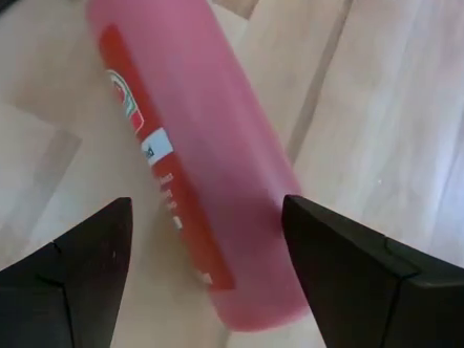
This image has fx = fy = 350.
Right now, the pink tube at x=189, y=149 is 1.1 inches from the gripper tips.
